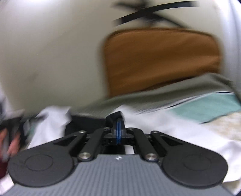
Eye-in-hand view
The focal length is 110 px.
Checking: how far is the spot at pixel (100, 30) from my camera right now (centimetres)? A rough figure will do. 26 cm.
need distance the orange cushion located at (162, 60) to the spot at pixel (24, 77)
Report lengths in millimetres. 613 mm.
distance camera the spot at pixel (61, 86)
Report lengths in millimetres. 397 mm.
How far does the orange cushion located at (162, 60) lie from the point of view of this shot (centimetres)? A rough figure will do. 25 cm.
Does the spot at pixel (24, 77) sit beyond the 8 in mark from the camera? Yes.
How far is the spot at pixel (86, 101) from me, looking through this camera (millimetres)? 409 mm.
